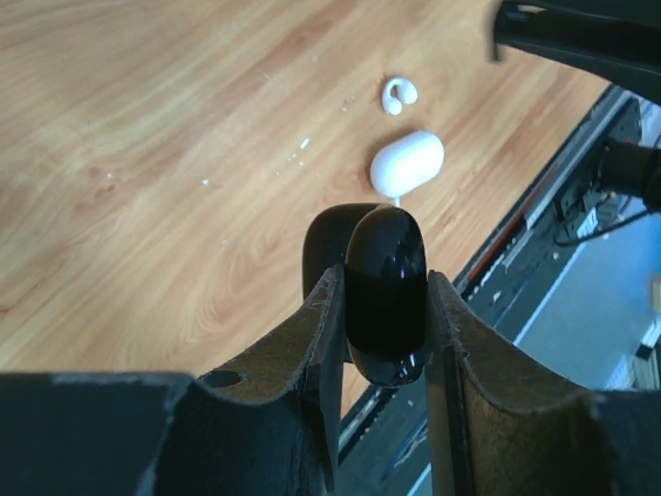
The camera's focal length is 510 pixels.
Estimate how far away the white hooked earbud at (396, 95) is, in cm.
38.6
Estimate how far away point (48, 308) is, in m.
0.255
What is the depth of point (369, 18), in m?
0.344
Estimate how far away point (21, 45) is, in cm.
22.1
